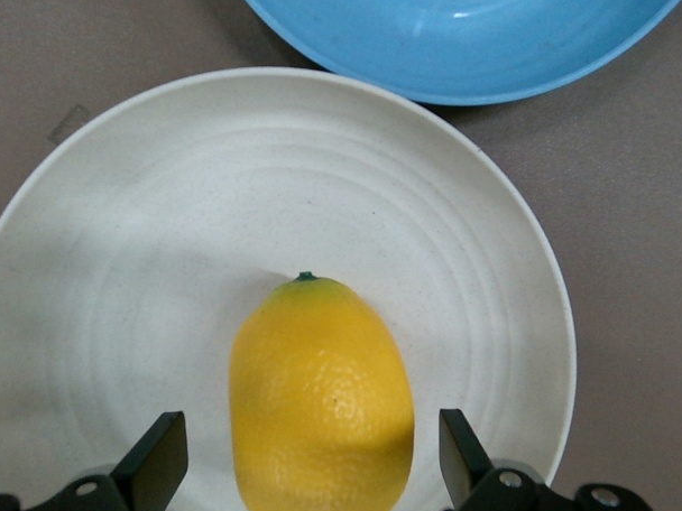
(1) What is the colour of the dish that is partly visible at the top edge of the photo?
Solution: Blue.
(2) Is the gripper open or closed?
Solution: It is open.
(3) How far back from the lens is the spot at pixel [580, 30]? Reply in plain English.
Solution: It's 16.5 cm away.
(4) What depth would a depth sensor at the camera report for the lemon at [321, 393]? Reply in plain English.
Solution: 12.8 cm.
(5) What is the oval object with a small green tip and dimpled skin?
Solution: A lemon.
(6) How far away does the spot at pixel [30, 80] sit from the point where this was shot? Reply in plain English.
Solution: Approximately 17.9 cm.
(7) For the log: distance between the lemon at [321, 393] and the spot at pixel [247, 281]? Reply in plain English.
Solution: My estimate is 7.0 cm.
